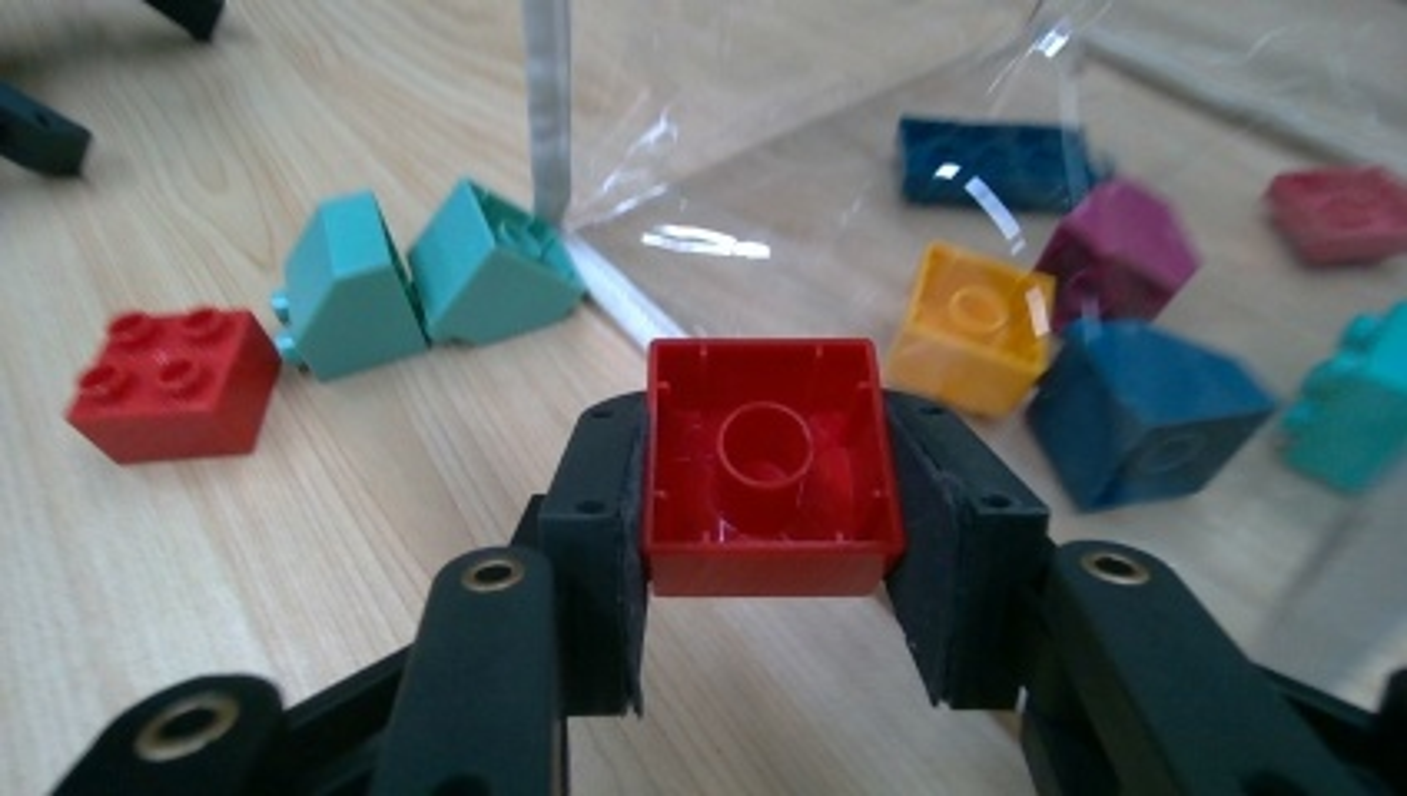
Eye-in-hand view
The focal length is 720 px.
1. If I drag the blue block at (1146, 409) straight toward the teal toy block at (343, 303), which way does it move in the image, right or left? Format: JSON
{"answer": "left"}
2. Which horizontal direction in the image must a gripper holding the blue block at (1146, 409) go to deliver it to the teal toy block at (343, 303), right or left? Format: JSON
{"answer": "left"}
